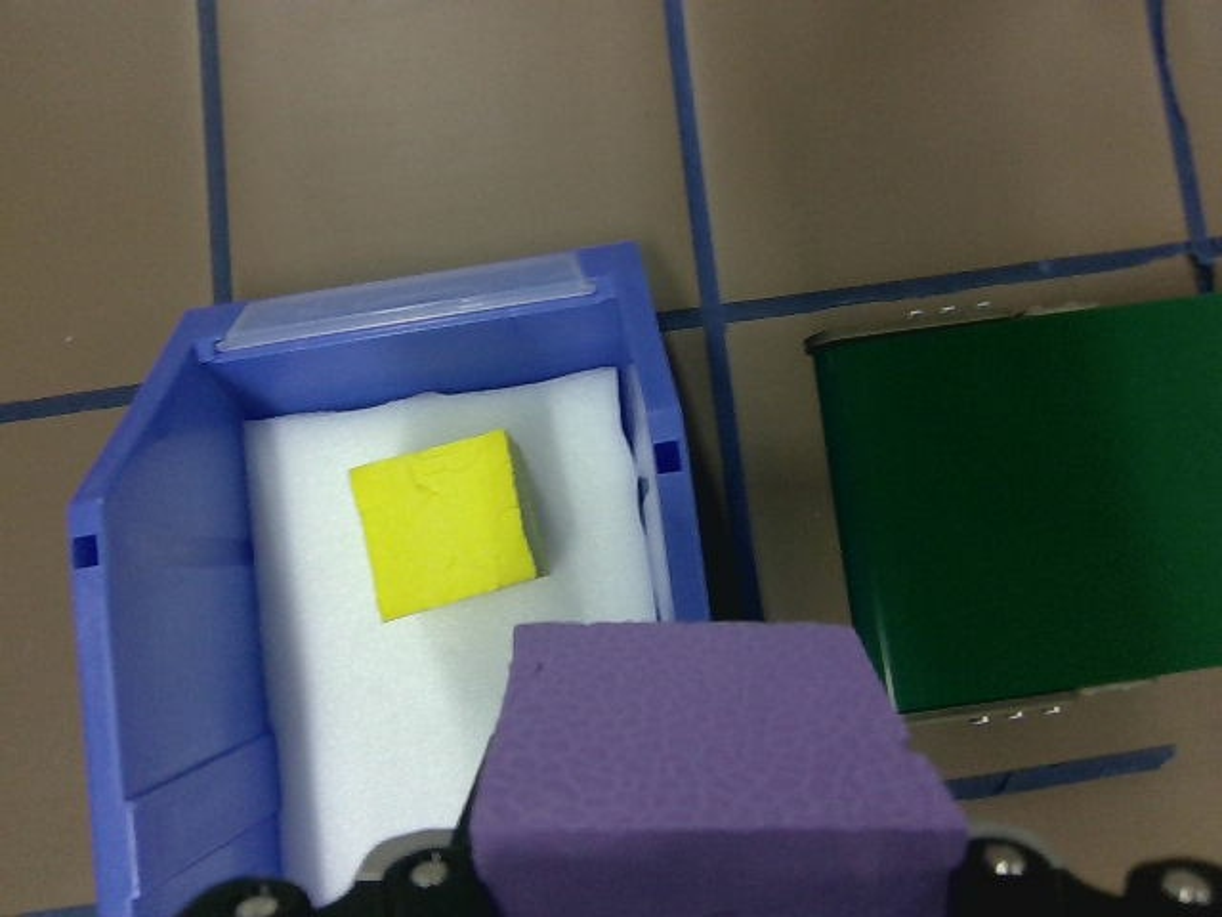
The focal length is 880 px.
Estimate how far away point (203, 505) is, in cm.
35.3
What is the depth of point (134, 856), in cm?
27.6
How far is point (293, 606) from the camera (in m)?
0.384
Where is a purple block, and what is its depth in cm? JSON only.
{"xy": [680, 768], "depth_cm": 12.8}
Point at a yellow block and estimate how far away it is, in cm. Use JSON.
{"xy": [440, 507], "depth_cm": 32.8}
